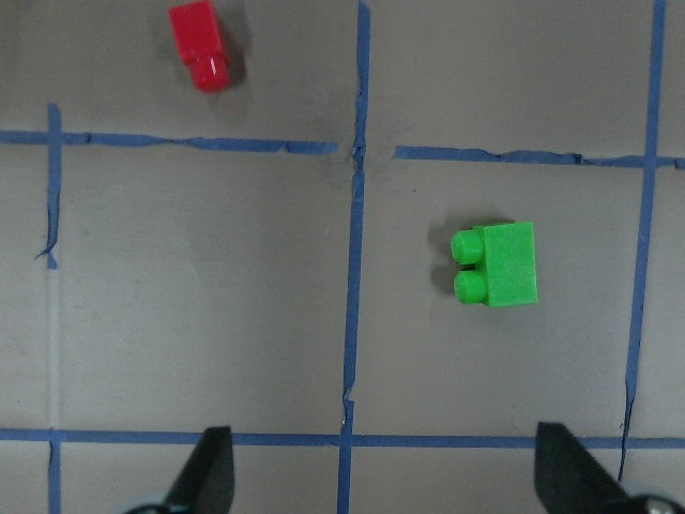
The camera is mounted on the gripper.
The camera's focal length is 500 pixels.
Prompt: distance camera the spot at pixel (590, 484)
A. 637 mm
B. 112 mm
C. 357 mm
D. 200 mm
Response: B

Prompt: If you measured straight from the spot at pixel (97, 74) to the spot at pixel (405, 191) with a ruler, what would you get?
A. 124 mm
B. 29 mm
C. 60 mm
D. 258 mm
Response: D

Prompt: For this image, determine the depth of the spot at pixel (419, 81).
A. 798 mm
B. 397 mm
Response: B

